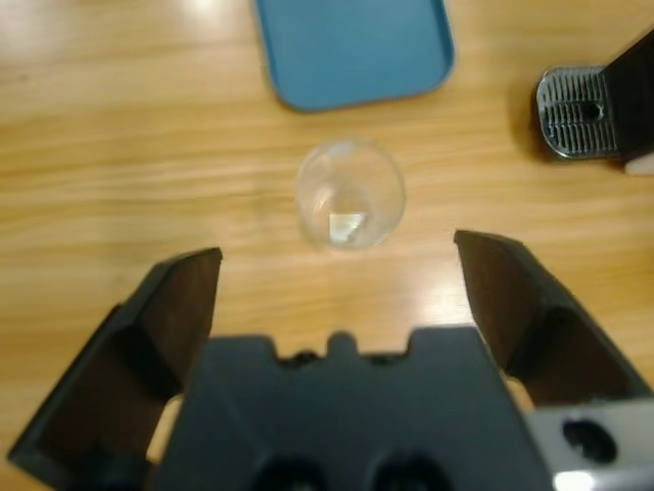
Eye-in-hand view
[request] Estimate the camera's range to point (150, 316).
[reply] 7.7cm
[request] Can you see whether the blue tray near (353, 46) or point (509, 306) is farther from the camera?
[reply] The blue tray near (353, 46)
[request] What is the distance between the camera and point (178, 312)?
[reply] 9.0cm
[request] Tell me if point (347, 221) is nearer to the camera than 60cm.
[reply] Yep
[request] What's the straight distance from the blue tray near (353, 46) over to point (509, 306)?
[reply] 29.1cm
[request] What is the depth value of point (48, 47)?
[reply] 26.9cm
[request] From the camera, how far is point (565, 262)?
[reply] 28.6cm
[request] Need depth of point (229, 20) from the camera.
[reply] 27.7cm
